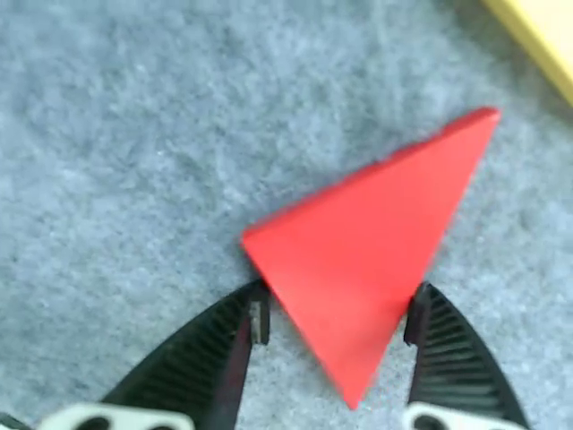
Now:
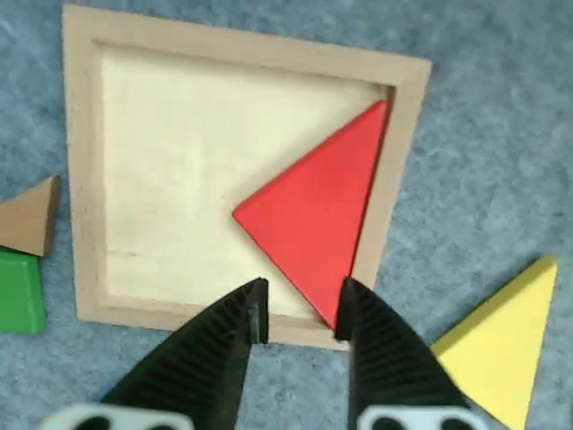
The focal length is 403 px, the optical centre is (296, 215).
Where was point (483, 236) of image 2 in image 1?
out of view
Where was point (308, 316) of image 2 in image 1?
out of view
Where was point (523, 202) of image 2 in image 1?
out of view
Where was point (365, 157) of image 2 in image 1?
out of view
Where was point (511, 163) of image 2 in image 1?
out of view
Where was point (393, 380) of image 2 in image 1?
on the gripper
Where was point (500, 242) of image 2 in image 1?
out of view
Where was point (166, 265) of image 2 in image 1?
out of view
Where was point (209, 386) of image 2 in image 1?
on the gripper
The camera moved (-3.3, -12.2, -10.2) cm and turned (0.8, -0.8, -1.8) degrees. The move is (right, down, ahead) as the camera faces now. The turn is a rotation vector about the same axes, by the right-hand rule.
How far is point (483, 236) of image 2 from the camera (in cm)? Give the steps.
In image 1: out of view, so can't triangulate
Estimated depth ≈ 16.4 cm
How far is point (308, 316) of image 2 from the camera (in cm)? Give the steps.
In image 1: out of view, so can't triangulate
Estimated depth ≈ 17.4 cm
